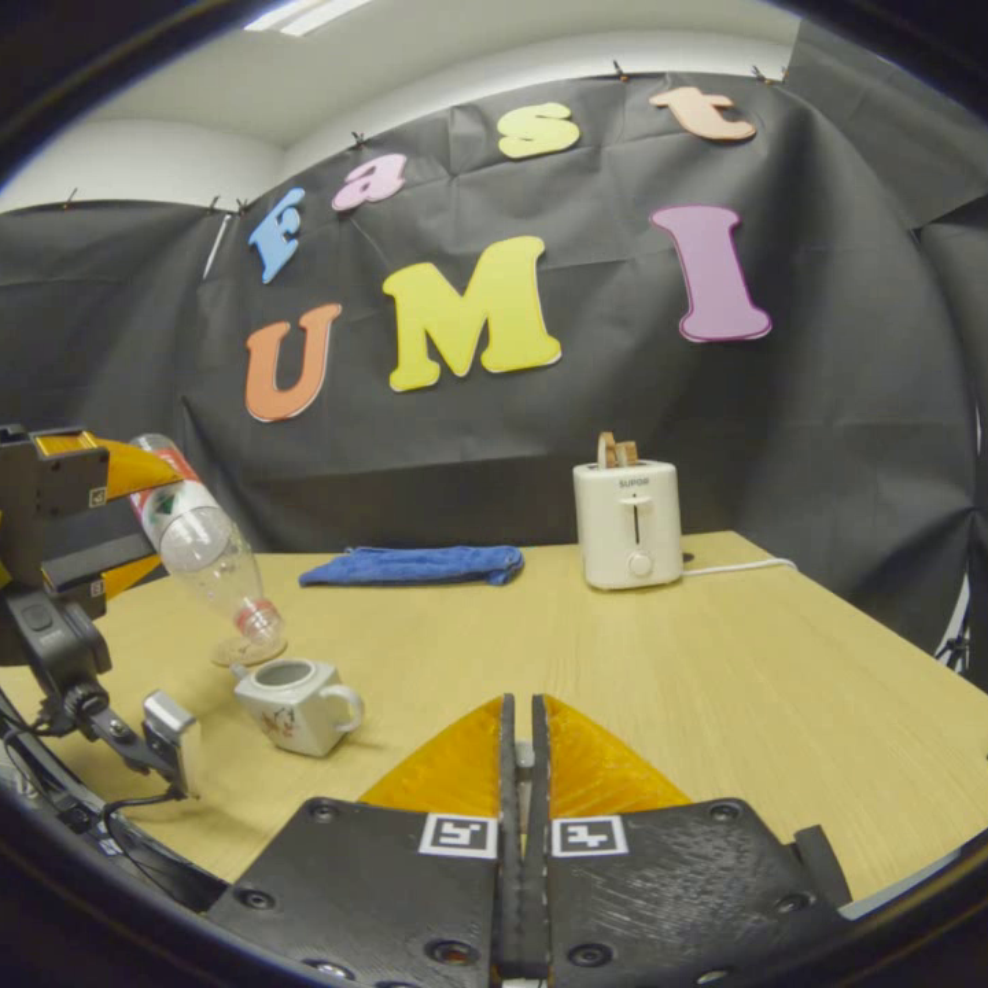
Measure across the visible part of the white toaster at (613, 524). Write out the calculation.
Physical size ≈ 12.3 cm
Edges: (578, 528), (679, 518)
Size in pixels = sqrt((679 - 578)^2 + (528 - 518)^2) = 101 px
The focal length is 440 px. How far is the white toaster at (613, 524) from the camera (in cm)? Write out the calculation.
Depth = focal length * physical size / size in pixels = 440 * 12.3 / 101 = 53.6 cm
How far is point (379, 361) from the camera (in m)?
0.824
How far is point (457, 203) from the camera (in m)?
0.745
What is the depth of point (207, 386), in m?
0.935
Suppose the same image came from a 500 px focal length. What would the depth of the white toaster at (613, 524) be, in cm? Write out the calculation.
Depth = focal length * physical size / size in pixels = 500 * 12.3 / 101 = 60.9 cm
